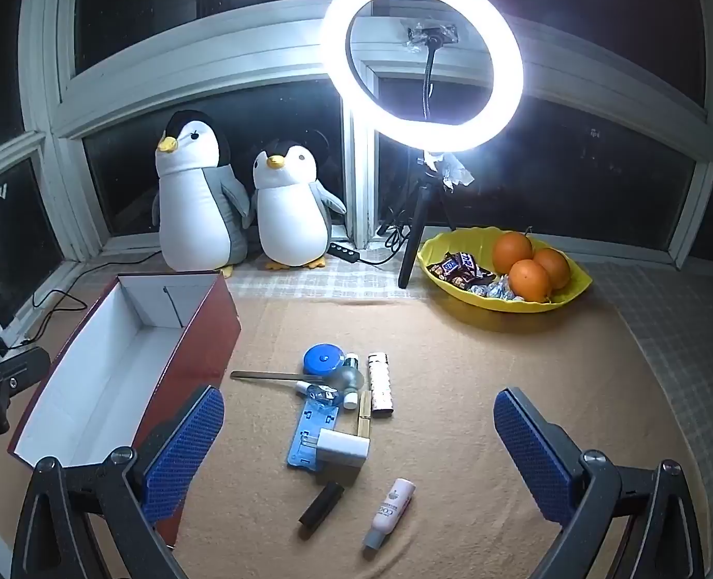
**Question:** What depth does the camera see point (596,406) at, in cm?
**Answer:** 30.6 centimeters.

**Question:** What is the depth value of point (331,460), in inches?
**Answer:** About 10.7 inches.

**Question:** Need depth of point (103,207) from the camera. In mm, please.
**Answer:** Maybe 620 millimeters.

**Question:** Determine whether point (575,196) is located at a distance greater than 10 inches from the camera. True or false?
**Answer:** true

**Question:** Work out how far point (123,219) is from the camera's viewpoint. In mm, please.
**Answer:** The depth is 645 millimeters.

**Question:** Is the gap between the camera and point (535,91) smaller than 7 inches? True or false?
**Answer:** false

